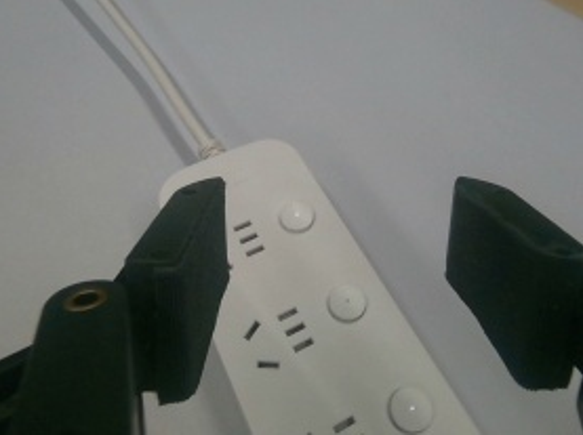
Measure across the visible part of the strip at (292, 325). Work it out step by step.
Physical size ~ 6.6 cm
Opposite edges: (226, 369), (374, 273)
Apparent size = sqrt((374 - 226)**2 + (369 - 273)**2) = 176 px
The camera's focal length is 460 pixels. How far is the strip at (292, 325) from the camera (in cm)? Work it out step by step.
Depth = focal length * physical size / apparent size = 460 * 6.6 / 176 = 17.2 cm
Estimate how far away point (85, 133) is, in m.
0.258
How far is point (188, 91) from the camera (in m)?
0.277
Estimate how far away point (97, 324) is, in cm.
6.1
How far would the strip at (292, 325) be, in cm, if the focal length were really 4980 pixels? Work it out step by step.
Depth = focal length * physical size / apparent size = 4980 * 6.6 / 176 = 186.8 cm
